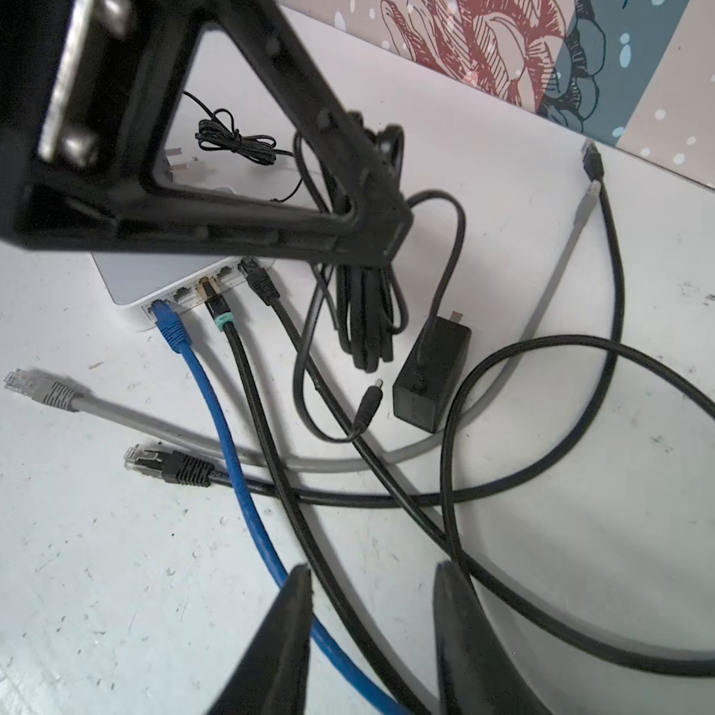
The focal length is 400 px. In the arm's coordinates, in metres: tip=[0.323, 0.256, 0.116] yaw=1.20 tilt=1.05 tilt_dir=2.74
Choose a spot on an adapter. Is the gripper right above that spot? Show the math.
Adapter: pixel (428, 370)
Going straight down, the gripper lands at: (358, 606)
Error right in the picture ≈ 0.035 m
Error up in the picture ≈ 0.098 m
Picture right, in the arm's axes = (cos(yaw), sin(yaw)) = (cos(1.20), sin(1.20)) = (0.362, 0.932)
Picture up, in the arm's axes = (-sin(yaw), cos(yaw)) = (-0.932, 0.362)
Move = error right × picture right + error up × picture up = 0.035 × (0.362, 0.932) + 0.098 × (-0.932, 0.362) = (-0.079, 0.068) m
Target = tip + move = (0.323, 0.256) + (-0.079, 0.068) = (0.244, 0.324) m
Distance to move = √((-0.079)² + 0.068²) = 0.104 m
Lined up (within 0.02 m)? 0.104 ≥ 0.02, so no
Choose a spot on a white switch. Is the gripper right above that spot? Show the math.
White switch: pixel (139, 290)
Going straight down, the gripper lands at: (358, 606)
Error right in the picture ≈ -0.135 m
Error up in the picture ≈ 0.154 m
Picture right, in the arm's axes = (cos(yaw), sin(yaw)) = (cos(1.20), sin(1.20)) = (0.362, 0.932)
Picture up, in the arm's axes = (-sin(yaw), cos(yaw)) = (-0.932, 0.362)
Move = error right × picture right + error up × picture up = -0.135 × (0.362, 0.932) + 0.154 × (-0.932, 0.362) = (-0.192, -0.070) m
Target = tip + move = (0.323, 0.256) + (-0.192, -0.070) = (0.131, 0.186) m
Distance to move = √((-0.192)² + (-0.070)²) = 0.204 m
Lined up (within 0.02 m)? 0.204 ≥ 0.02, so no
